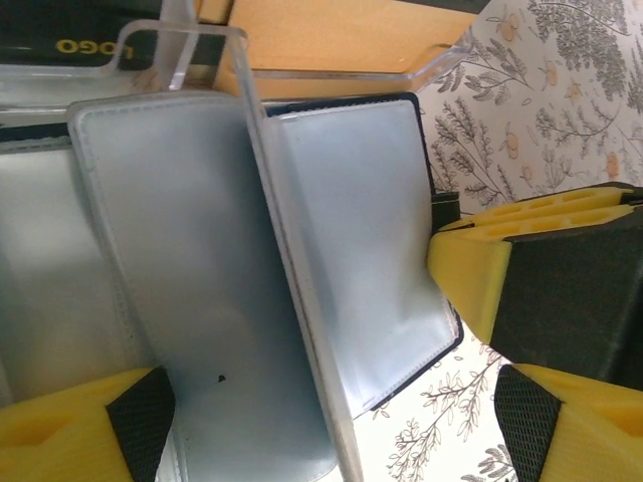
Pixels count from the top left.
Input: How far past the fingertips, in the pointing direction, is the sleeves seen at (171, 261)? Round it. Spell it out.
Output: One centimetre
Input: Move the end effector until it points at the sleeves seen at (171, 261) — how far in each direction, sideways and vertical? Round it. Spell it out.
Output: Four centimetres left and three centimetres up
